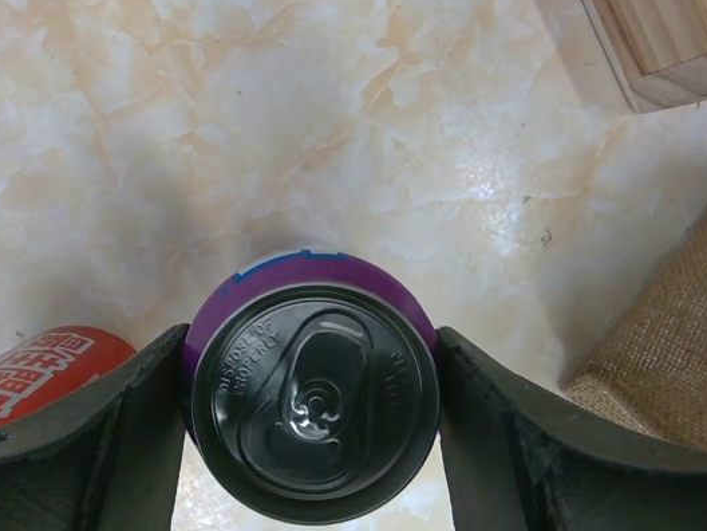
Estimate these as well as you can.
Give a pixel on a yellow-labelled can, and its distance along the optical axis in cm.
This image doesn't seem to have a yellow-labelled can in it.
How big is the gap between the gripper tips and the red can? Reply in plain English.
Estimated at 8.8 centimeters.
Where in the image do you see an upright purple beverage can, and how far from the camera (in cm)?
[312, 401], 11.5 centimeters
